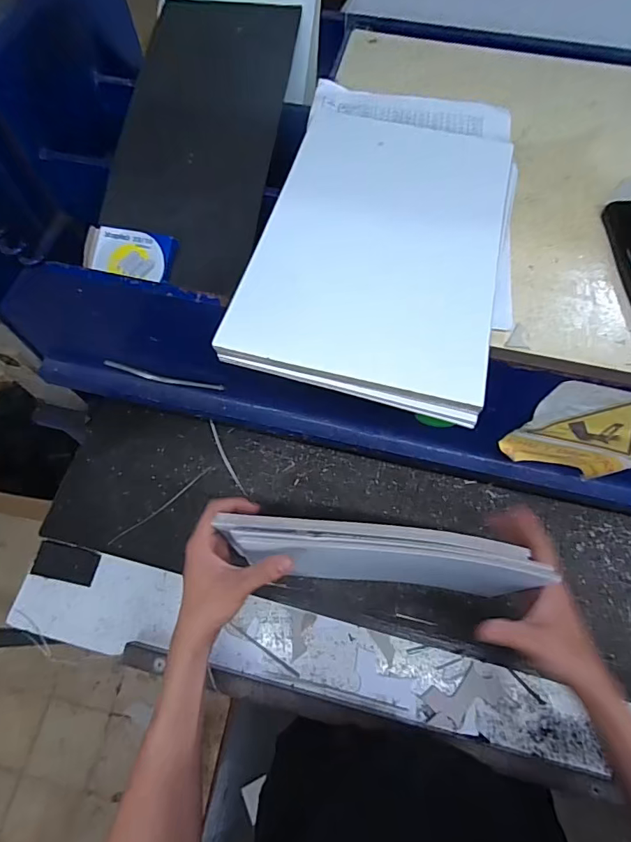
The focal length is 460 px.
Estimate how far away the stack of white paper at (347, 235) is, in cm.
41.5
